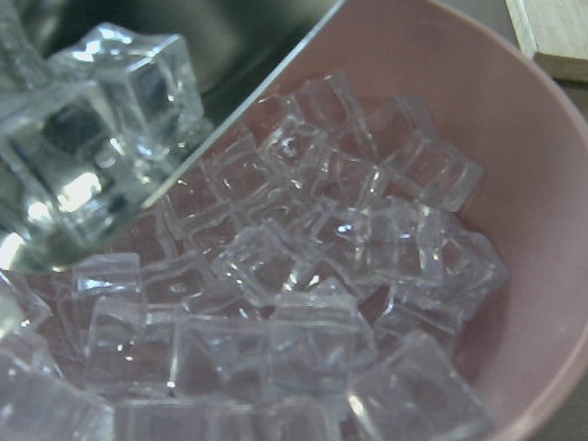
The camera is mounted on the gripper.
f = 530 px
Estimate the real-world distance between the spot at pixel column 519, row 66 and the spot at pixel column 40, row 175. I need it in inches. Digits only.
5.8
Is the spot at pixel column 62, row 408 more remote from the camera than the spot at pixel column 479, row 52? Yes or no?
No.
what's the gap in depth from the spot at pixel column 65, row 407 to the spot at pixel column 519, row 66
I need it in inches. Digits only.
1.9
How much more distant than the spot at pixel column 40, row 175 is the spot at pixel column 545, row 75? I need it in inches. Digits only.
2.1
